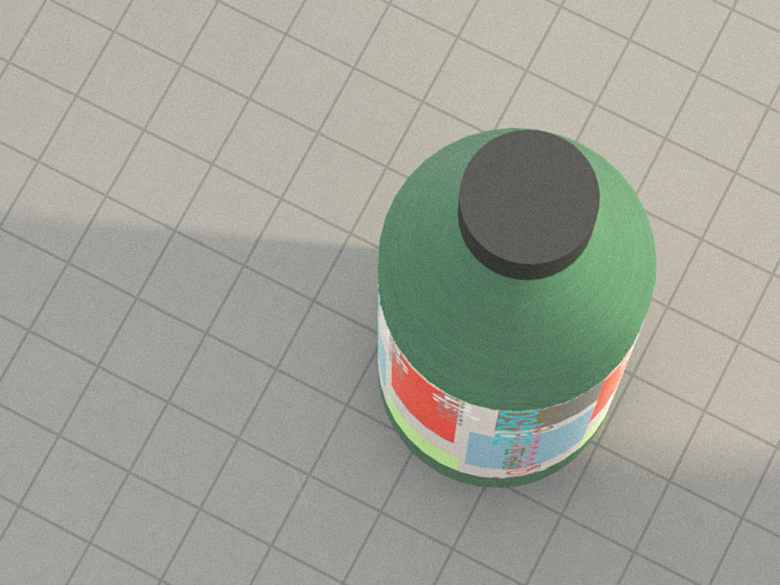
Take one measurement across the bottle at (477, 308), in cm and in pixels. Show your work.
Real size ~ 6.4 cm
Edge pixels: (378, 308), (648, 308)
Apparent size = 648 - 378 = 270 px
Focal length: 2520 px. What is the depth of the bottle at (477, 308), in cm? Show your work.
Depth = focal length * real size / apparent size = 2520 * 6.4 / 270 = 59.7 cm
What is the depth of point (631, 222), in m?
0.579
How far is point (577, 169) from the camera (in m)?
0.539
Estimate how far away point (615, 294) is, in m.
0.570
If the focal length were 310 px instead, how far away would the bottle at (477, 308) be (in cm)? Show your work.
Depth = focal length * real size / apparent size = 310 * 6.4 / 270 = 7.3 cm
